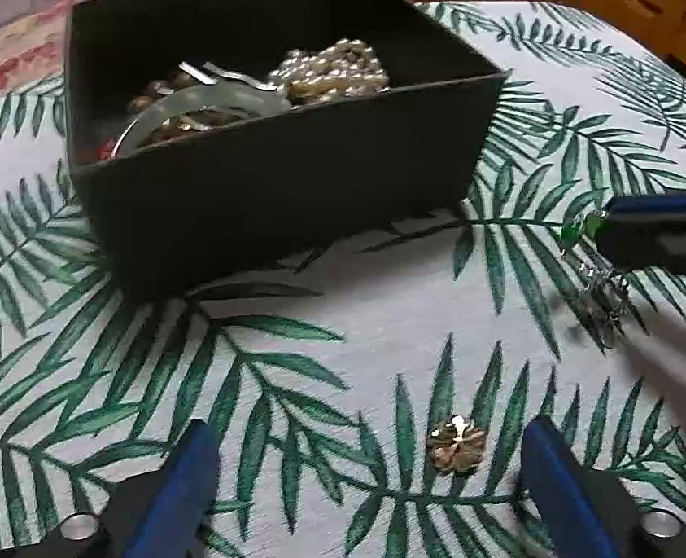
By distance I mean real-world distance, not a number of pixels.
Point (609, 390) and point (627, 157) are 14.0 cm apart.
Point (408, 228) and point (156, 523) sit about 13.0 cm from each other.
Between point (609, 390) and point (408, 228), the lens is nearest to point (609, 390).
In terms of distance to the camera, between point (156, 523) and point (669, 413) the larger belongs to point (669, 413).
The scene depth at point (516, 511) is 11.7 cm.
